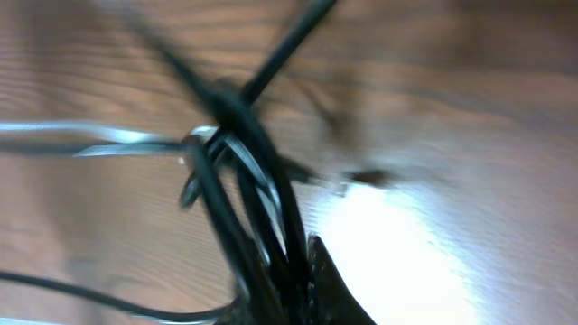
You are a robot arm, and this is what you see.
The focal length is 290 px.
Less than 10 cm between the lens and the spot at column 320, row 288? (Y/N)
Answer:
Y.
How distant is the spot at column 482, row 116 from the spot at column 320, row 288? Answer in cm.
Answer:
12.4 cm.
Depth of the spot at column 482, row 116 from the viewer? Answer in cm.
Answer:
14.0 cm.
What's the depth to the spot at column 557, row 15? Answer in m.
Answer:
0.121 m.
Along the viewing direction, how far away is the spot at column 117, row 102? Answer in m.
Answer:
0.272 m.
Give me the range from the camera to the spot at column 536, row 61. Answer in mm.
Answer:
127 mm.
